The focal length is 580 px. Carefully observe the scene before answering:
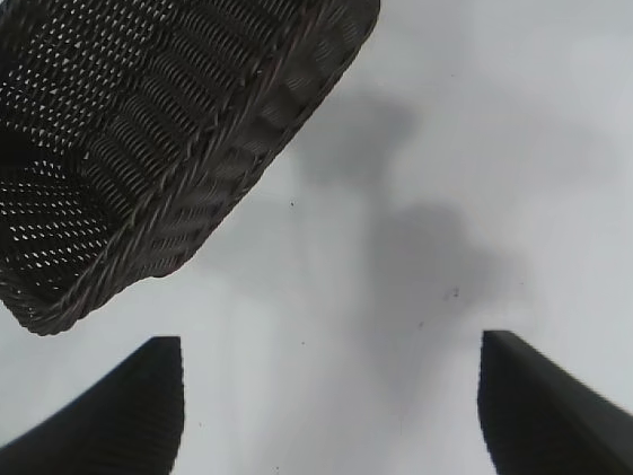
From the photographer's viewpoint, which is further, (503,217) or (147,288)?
(147,288)

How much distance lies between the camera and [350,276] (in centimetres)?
32.6

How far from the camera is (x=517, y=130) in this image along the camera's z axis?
30.4cm

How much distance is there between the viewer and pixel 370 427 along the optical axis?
0.998 ft

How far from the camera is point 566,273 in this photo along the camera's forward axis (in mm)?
282

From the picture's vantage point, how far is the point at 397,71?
339 mm

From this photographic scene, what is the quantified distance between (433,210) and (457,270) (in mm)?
35

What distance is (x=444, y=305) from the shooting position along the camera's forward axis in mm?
302

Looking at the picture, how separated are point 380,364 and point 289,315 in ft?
0.20

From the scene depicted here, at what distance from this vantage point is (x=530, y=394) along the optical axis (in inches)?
3.76

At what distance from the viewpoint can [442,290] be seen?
30.4 centimetres

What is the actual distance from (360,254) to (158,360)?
0.23 metres

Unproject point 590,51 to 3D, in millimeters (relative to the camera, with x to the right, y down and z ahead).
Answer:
(140, -96, 297)

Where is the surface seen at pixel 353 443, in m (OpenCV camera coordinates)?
(0.019, 0.108, 0.306)

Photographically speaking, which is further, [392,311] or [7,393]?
[7,393]

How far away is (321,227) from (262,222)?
40 millimetres

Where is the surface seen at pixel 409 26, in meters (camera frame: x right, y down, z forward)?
(0.055, -0.125, 0.341)

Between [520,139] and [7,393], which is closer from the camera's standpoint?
[520,139]

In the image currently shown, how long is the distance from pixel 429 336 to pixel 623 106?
0.15 m

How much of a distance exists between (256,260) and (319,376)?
0.08 meters

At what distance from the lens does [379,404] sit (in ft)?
1.00
